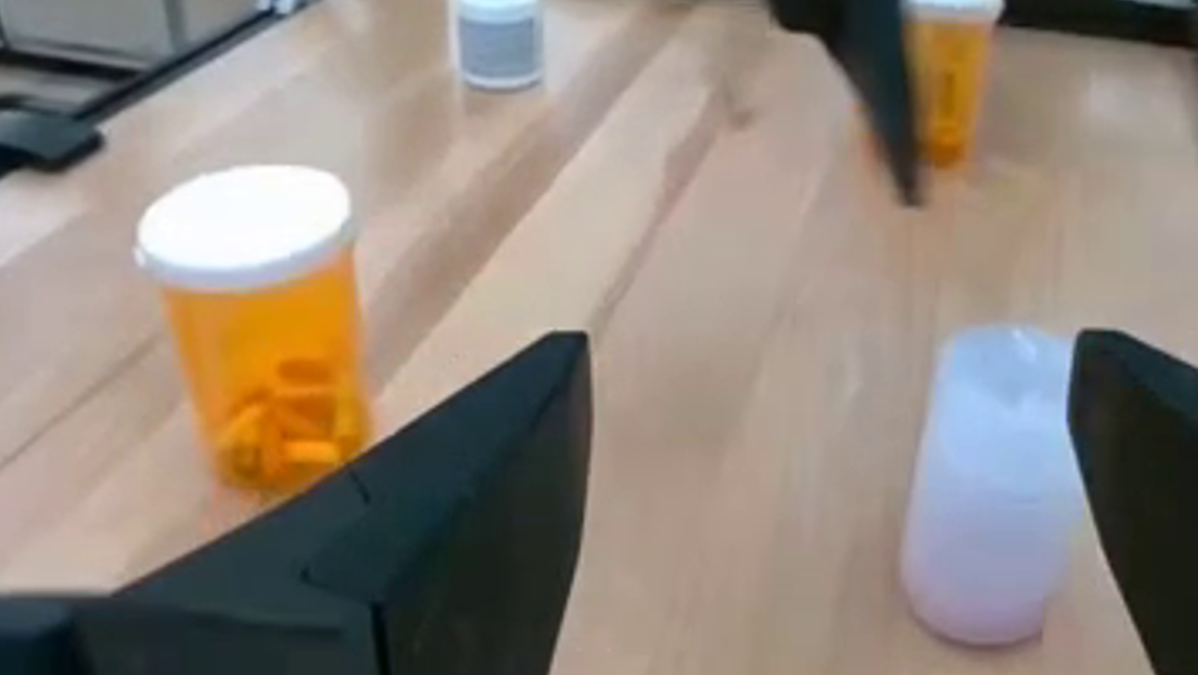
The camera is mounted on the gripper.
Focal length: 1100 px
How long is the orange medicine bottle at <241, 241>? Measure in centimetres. 7.5 centimeters.
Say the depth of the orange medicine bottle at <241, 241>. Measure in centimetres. 23.1 centimeters.
